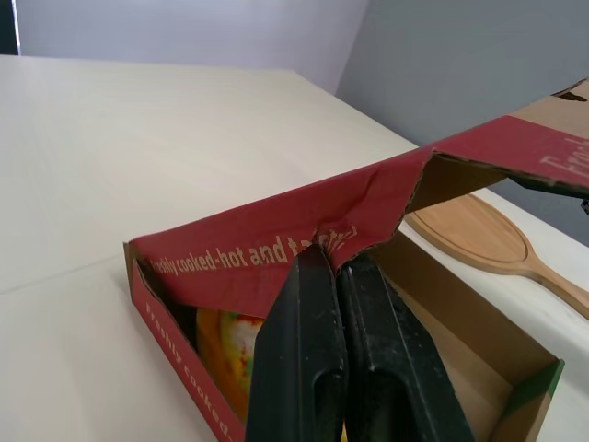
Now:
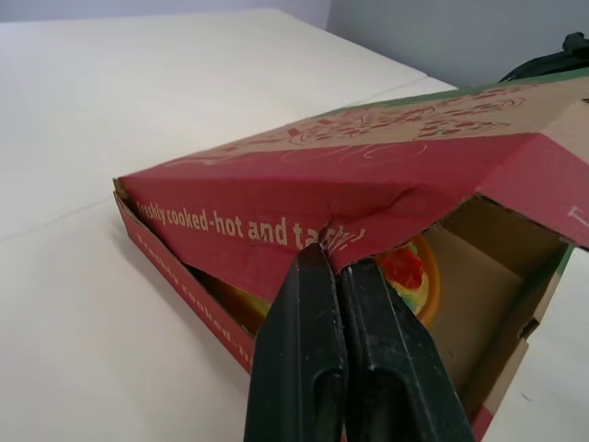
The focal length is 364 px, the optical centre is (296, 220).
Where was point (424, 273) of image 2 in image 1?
hidden
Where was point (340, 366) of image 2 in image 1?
on the gripper
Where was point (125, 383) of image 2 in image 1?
out of view
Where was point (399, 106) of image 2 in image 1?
hidden
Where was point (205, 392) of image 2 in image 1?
out of view
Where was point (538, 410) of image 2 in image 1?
out of view
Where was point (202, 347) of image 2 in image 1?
[179, 419]
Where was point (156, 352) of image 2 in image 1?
[132, 420]
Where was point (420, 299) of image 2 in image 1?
hidden
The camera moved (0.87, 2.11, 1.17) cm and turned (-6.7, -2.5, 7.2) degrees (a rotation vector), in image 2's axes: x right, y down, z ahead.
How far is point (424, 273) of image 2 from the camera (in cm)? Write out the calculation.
Match in image 1: hidden, so can't triangulate
Depth ≈ 22.4 cm
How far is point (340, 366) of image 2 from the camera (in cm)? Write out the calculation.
Match in image 1: it moves with the camera, so can't triangulate
Depth ≈ 5.7 cm
